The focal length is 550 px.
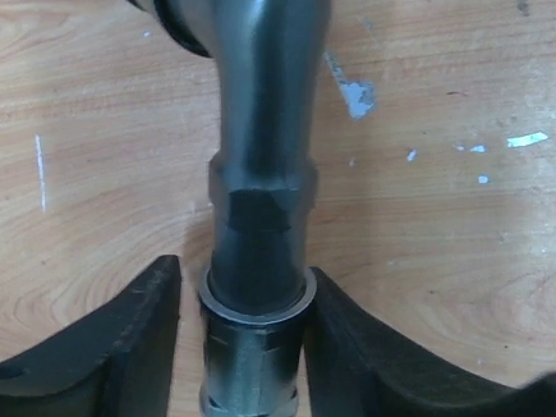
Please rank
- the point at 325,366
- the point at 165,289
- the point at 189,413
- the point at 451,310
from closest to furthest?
1. the point at 325,366
2. the point at 165,289
3. the point at 451,310
4. the point at 189,413

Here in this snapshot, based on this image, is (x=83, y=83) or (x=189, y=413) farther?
(x=189, y=413)

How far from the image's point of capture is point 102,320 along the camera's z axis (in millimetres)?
100

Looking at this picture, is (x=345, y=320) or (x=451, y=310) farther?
(x=451, y=310)

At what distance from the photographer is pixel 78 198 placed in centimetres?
16.0

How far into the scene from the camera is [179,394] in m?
0.172

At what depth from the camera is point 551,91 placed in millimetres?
131

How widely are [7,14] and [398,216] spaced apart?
121mm

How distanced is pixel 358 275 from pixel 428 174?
0.033 meters

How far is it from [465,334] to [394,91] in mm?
67

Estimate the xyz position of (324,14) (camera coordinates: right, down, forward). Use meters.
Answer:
(0.007, -0.028, 0.082)

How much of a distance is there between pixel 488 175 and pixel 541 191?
0.013 meters

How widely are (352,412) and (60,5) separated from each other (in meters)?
0.130

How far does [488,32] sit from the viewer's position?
0.426 ft

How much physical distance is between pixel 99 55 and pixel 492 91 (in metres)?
0.101

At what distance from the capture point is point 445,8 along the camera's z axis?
13.0cm

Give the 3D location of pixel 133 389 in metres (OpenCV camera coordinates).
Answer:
(-0.021, 0.026, 0.079)

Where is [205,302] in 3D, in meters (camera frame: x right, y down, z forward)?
(-0.015, 0.019, 0.112)

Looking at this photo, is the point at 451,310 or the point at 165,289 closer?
the point at 165,289

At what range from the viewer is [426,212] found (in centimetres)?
14.3

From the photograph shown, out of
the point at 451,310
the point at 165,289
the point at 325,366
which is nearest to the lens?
the point at 325,366

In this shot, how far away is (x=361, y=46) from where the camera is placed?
0.135 meters

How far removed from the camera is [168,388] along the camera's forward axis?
115mm
